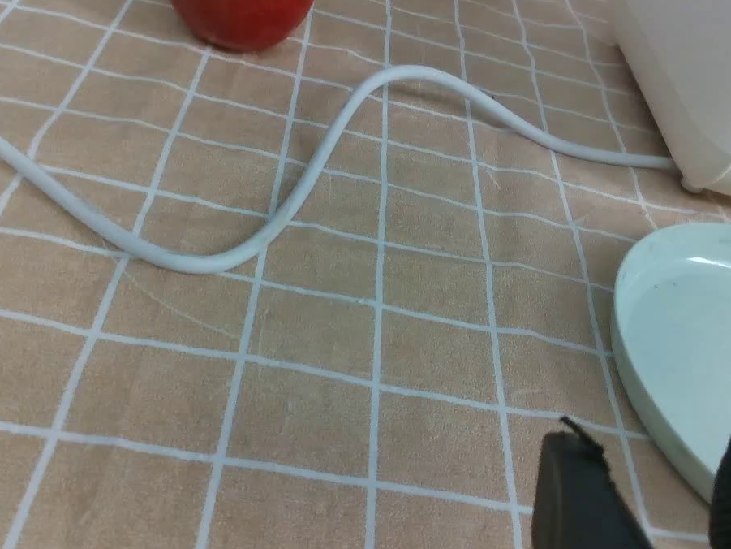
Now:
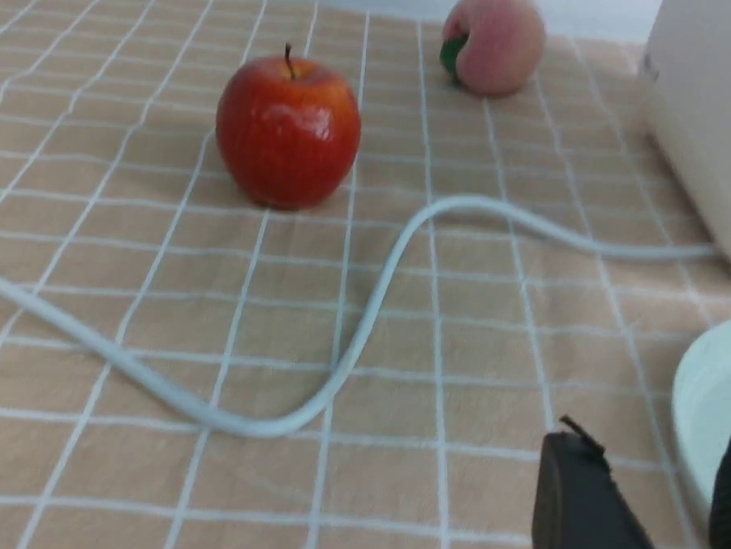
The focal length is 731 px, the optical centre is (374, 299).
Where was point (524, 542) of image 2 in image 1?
[454, 402]
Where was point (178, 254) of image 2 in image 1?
[105, 76]
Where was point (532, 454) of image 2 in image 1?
[469, 325]
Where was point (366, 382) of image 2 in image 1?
[304, 235]
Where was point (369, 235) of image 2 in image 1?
[318, 92]
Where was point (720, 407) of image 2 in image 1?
[659, 309]
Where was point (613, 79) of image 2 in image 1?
out of view
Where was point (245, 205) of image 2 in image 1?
[183, 38]
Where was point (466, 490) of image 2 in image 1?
[399, 351]
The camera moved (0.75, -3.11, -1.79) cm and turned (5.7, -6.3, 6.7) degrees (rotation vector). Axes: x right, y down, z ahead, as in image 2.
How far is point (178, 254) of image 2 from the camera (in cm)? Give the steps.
Match in image 1: (105, 76)
Lens distortion: small
With the camera's turn undone = (105, 76) rotated by (-5.7, 6.3, -6.7) degrees = (179, 186)
Parallax in y = 186 - 254 = -68 px
Pixels from centre = 186 - 299 = -113 px
Depth = (focal length × move down - pixels from centre × move ahead) / parallax = (731 × (-3.11) - (-113) × (-1.79)) / (-68) = (-2273.41 - 202.27) / (-68) = -2475.68 / (-68) = 36.4 cm
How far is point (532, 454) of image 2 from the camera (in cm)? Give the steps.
Match in image 1: (469, 325)
Lens distortion: small
With the camera's turn undone = (469, 325) rotated by (-5.7, 6.3, -6.7) degrees = (560, 383)
Parallax in y = 383 - 454 = -71 px
Pixels from centre = 383 - 299 = 84 px
Depth = (focal length × move down - pixels from centre × move ahead) / parallax = (731 × (-3.11) - 84 × (-1.79)) / (-71) = (-2273.41 - (-150.36)) / (-71) = -2123.05 / (-71) = 29.9 cm
